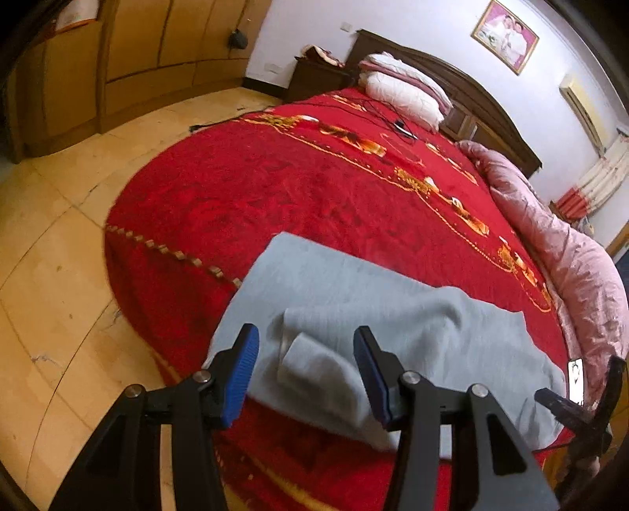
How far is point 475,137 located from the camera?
1452 millimetres

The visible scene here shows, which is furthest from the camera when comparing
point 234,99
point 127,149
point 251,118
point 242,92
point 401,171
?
point 242,92

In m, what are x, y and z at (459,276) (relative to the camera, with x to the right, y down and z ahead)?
(0.205, 0.010, 0.270)

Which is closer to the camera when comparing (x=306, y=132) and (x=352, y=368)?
(x=352, y=368)

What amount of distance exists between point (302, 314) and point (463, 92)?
232.6 cm

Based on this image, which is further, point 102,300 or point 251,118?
point 102,300

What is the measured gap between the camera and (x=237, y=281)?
0.176m

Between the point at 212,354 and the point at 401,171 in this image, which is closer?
the point at 212,354

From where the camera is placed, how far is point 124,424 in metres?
0.048

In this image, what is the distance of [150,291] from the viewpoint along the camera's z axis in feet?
0.601

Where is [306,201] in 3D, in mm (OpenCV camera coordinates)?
(3, -70, 248)

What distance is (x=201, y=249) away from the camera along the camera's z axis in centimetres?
17.6

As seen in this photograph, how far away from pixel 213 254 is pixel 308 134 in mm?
315

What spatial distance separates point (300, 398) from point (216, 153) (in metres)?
0.280

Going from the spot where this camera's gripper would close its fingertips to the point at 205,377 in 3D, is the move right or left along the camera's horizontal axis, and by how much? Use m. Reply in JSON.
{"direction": "left", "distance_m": 0.034}

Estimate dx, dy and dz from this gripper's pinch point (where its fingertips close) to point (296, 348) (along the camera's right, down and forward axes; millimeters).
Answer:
(-4, 16, 17)

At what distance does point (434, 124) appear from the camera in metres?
1.140

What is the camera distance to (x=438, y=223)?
0.339m

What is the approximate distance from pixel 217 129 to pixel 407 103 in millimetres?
1339

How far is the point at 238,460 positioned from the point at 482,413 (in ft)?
0.655

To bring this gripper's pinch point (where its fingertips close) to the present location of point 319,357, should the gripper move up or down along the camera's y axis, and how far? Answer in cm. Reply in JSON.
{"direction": "down", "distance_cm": 2.1}

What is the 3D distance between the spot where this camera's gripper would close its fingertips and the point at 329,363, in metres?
0.031

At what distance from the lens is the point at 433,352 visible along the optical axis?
0.486 ft

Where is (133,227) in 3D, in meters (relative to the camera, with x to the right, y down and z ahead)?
(-0.159, -0.038, 0.182)

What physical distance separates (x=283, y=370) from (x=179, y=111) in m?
1.790

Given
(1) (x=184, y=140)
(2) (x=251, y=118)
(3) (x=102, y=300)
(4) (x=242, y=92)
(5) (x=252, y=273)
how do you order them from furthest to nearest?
(4) (x=242, y=92) → (3) (x=102, y=300) → (2) (x=251, y=118) → (1) (x=184, y=140) → (5) (x=252, y=273)

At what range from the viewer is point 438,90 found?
3.494 ft
